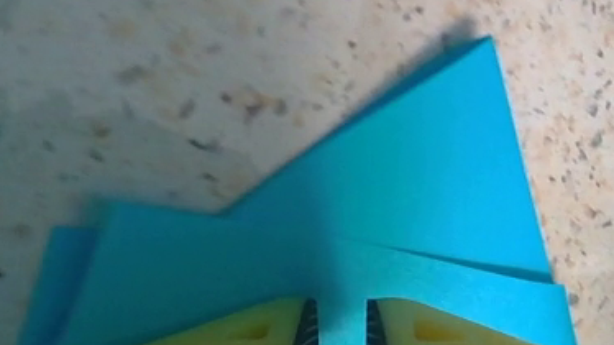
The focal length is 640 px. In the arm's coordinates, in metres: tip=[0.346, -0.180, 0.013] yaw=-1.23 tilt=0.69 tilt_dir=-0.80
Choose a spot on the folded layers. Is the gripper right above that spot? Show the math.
Folded layers: at (417, 176)
Going straight down, the gripper lands at: (330, 320)
Error right in the picture ≈ 0.017 m
Error up in the picture ≈ 0.020 m
Picture right, in the arm's axes = (cos(yaw), sin(yaw)) = (cos(-1.23), sin(-1.23)) = (0.334, -0.942)
Picture up, in the arm's axes = (-sin(yaw), cos(yaw)) = (0.942, 0.334)
Move = error right × picture right + error up × picture up = 0.017 × (0.334, -0.942) + 0.020 × (0.942, 0.334) = (0.025, -0.009) m
New position = tip + move = (0.346, -0.180) + (0.025, -0.009) = (0.371, -0.189) m
Distance to move = √(0.025² + (-0.009)²) = 0.027 m
Lined up (within 0.02 m)? 0.027 ≥ 0.02, so no
